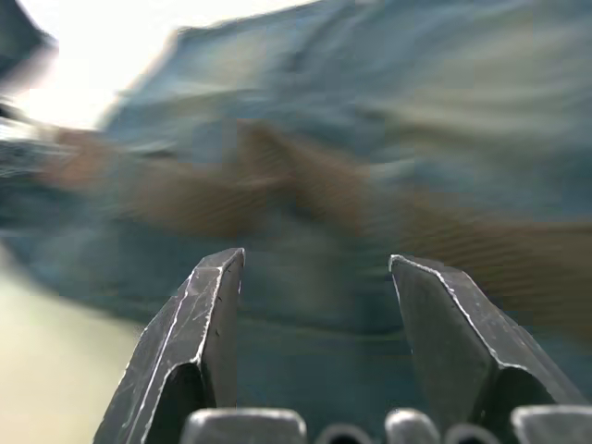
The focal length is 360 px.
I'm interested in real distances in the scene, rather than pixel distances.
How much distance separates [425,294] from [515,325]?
19 mm

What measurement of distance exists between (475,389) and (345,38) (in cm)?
29.9

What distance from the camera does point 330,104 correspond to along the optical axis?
0.251m

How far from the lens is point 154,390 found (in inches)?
2.14

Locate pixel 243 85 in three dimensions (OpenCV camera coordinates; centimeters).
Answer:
(-4.8, -12.0, 32.0)

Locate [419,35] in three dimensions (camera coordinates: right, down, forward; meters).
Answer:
(0.094, -0.143, 0.276)

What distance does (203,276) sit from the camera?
7.5 centimetres

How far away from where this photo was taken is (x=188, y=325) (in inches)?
2.51

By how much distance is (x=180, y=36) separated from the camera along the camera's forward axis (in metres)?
0.450

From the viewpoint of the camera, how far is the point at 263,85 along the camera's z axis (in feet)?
1.002

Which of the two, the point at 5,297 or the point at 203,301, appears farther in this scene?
the point at 5,297

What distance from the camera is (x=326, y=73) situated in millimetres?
277

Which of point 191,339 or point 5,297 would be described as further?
point 5,297

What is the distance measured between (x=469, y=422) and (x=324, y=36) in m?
0.321

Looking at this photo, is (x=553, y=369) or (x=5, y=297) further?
(x=5, y=297)

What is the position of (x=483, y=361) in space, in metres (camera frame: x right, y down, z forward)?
(0.031, 0.024, 0.061)

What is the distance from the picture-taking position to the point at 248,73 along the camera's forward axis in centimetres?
33.3

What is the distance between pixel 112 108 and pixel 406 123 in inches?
12.58

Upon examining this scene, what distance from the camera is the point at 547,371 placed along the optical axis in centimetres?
5.8
